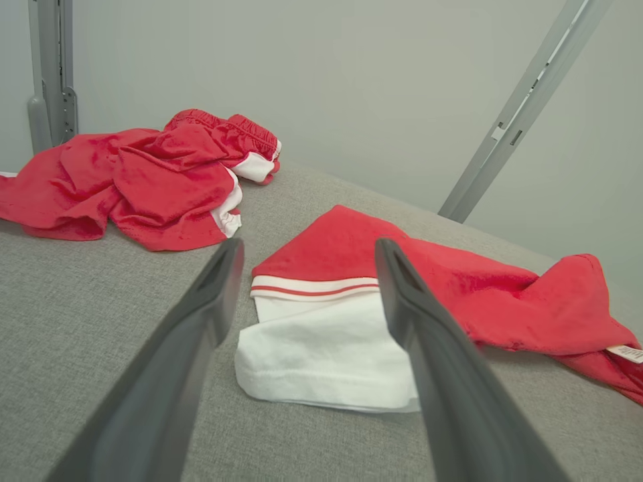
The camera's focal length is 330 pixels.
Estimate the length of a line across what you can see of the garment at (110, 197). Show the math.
Actual size ≈ 26.4 cm
Opposite edges: (11, 220), (277, 159)
Size in pixels = √((277 − 11)² + (220 − 159)²) = 273 px
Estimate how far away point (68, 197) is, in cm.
27.4
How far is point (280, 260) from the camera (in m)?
0.26
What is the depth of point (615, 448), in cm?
23.3
